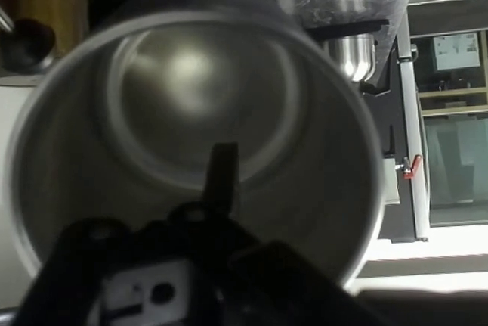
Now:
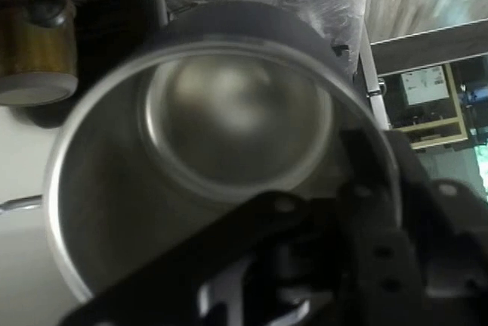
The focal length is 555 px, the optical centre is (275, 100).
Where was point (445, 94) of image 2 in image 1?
[476, 62]
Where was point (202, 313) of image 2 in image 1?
on the gripper
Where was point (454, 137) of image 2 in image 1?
[479, 107]
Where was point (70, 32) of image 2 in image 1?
[83, 8]
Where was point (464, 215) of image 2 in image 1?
on the gripper
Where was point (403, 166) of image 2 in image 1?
on the gripper
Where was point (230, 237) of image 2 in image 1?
on the gripper
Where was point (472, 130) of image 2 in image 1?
out of view
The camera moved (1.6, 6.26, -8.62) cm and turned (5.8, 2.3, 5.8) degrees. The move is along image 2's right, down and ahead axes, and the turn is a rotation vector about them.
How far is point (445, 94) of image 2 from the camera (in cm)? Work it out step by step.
Same point in image 1: (476, 62)
Lens distortion: small
Without the rotation = (476, 62) rotated by (-5.8, -2.3, -5.8) degrees = (449, 100)
Parallax in y = 100 − 94 = 6 px, too small to triangulate
Depth by eye ≈ 555.5 cm
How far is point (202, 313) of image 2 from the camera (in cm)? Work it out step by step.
Same point in image 1: it moves with the camera, so can't triangulate
Depth by eye ≈ 9.2 cm
